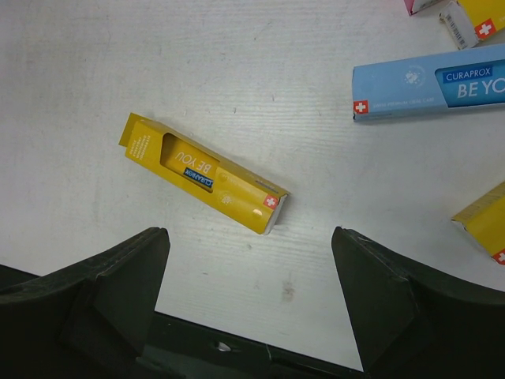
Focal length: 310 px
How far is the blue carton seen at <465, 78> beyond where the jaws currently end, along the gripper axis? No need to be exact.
Around 12 cm forward.
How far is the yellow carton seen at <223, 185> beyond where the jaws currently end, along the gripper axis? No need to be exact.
Around 9 cm forward.
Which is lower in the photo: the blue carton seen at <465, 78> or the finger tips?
The finger tips are lower in the photo.
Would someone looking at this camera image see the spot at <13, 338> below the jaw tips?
Yes.
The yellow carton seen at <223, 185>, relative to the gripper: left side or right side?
Left.
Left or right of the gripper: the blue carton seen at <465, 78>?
Right, no doubt.
